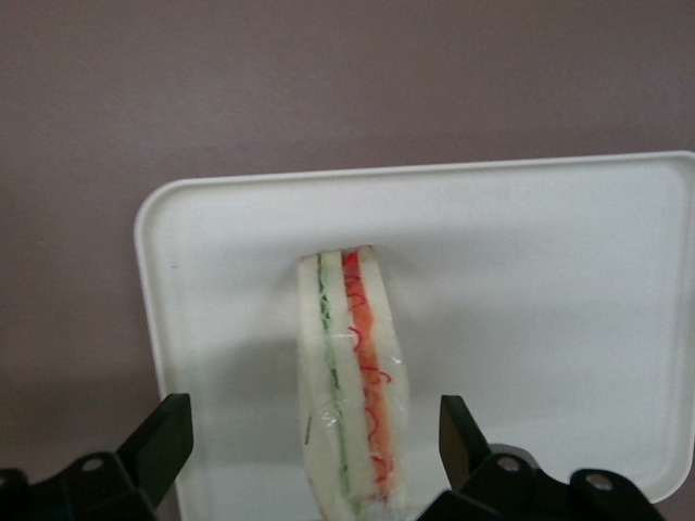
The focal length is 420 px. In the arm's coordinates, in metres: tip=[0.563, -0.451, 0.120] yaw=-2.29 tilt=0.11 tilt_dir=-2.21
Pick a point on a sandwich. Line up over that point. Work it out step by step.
Sandwich: pixel (353, 380)
Going straight down, the gripper lands at: (314, 354)
Error right in the image ≈ 0.018 m
Error up in the image ≈ -0.010 m
Image right, in the arm's axes = (cos(yaw), sin(yaw)) = (cos(-2.29), sin(-2.29)) = (-0.659, -0.752)
Image up, in the arm's axes = (-sin(yaw), cos(yaw)) = (0.752, -0.659)
Move = error right * image right + error up * image up = 0.018 * (-0.659, -0.752) + (-0.010) * (0.752, -0.659) = (-0.019, -0.007) m
Goal = tip + move = (0.563, -0.451) + (-0.019, -0.007) = (0.544, -0.458) m
Length of the move = sqrt((-0.019)^2 + (-0.007)^2) = 0.02025 m
Lined up before the move (within 0.02 m)? 0.02025 >= 0.02, so no
